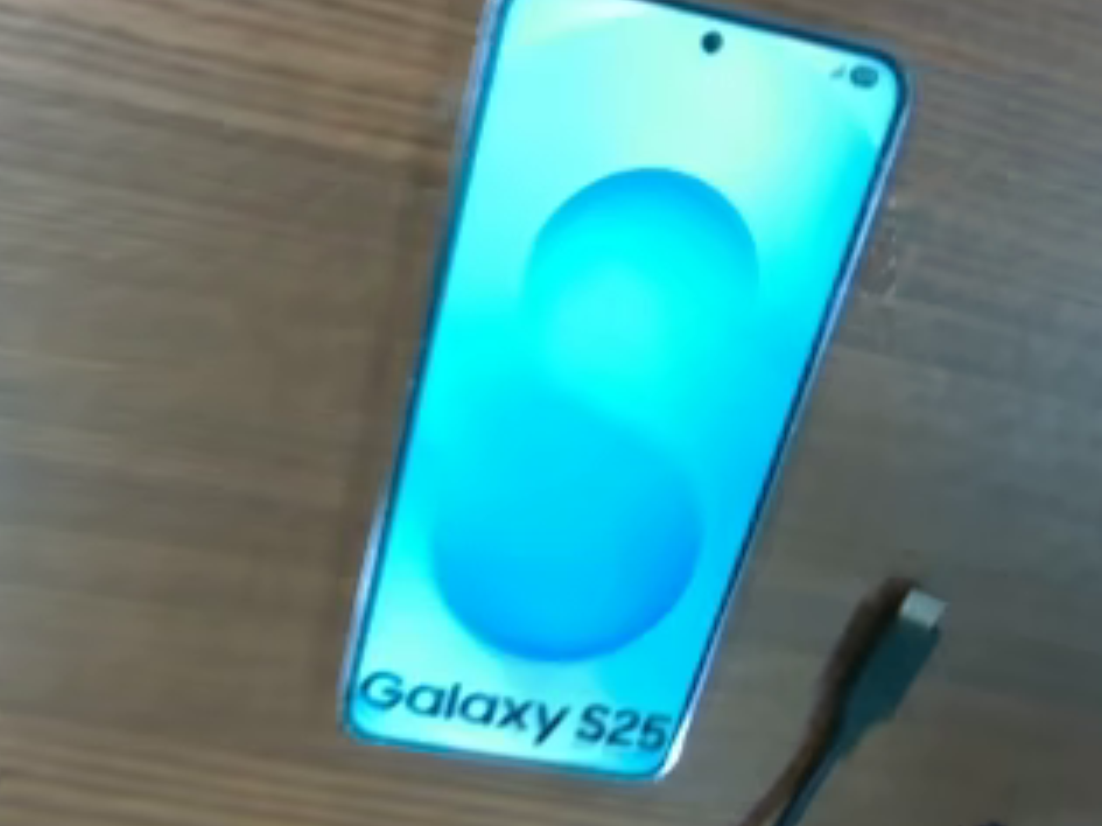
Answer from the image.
Prompt: Compared to 3 centimeters, is the phone @ (x=683, y=127) wider? Yes or no?
Response: yes

Prompt: real length of the phone @ (x=683, y=127)? Give it in centimeters.
Response: Around 14.1 centimeters, longest side.

